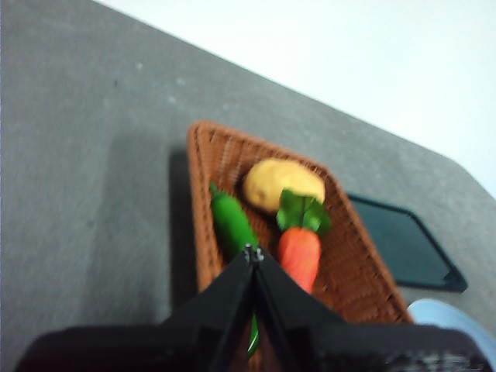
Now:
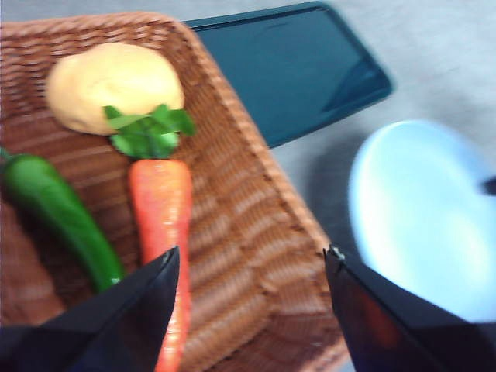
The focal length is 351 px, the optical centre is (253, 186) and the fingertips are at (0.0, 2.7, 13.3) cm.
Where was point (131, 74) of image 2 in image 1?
[305, 177]
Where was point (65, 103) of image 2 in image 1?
[261, 180]
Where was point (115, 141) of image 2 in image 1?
[277, 215]
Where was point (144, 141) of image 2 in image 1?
[298, 219]
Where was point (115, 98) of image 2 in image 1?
[292, 185]
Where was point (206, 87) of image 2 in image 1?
[339, 210]
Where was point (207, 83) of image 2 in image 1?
[340, 207]
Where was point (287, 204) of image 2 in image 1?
[394, 298]
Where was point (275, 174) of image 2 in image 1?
[387, 274]
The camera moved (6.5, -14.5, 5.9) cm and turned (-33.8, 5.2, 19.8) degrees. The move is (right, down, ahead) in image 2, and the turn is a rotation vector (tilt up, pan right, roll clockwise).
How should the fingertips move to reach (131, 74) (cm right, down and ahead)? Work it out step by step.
In image 1: (305, 177)
Lens distortion: small
With the camera's turn undone = (305, 177) rotated by (33.8, -5.2, -19.8) degrees = (231, -73)
Parallax in y = -73 - 74 = -147 px
Pixels from centre = -73 - 186 = -259 px
Depth = (focal length × move down - pixels from centre × move ahead) / parallax = (351 × (-14.5) - (-259) × 5.9) / (-147) = (-5089.5 - (-1528.1)) / (-147) = -3561.4 / (-147) = 24.2 cm
Right of the camera = (x - centre x) × depth / focal length = (131 - 253) × 24.2 / 351 = -8.4 cm
Down from the camera = (y - centre y) × depth / focal length = (74 - 186) × 24.2 / 351 = -7.7 cm
Offset = (right, down, depth) - fingertips = (-8.4, -7.7, 24.2) - (0.0, 2.7, 13.3) = (-8.4, -10.4, 10.9) cm
If I closed now, would that point be between the fingertips? no
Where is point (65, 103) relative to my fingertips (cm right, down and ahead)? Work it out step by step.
In image 1: (261, 180)
Lens distortion: small
With the camera's turn undone = (261, 180) rotated by (33.8, -5.2, -19.8) degrees = (182, -50)
Parallax in y = -50 - 103 = -153 px
Pixels from centre = -50 - 186 = -236 px
Depth = (focal length × move down - pixels from centre × move ahead) / parallax = (351 × (-14.5) - (-236) × 5.9) / (-153) = (-5089.5 - (-1392.4)) / (-153) = -3697.1 / (-153) = 24.2 cm
Right of the camera = (x - centre x) × depth / focal length = (65 - 253) × 24.2 / 351 = -13.0 cm
Down from the camera = (y - centre y) × depth / focal length = (103 - 186) × 24.2 / 351 = -5.7 cm
Offset = (right, down, depth) - fingertips = (-13.0, -5.7, 24.2) - (0.0, 2.7, 13.3) = (-13.0, -8.4, 10.9) cm
If I closed now, would that point be between the fingertips? no
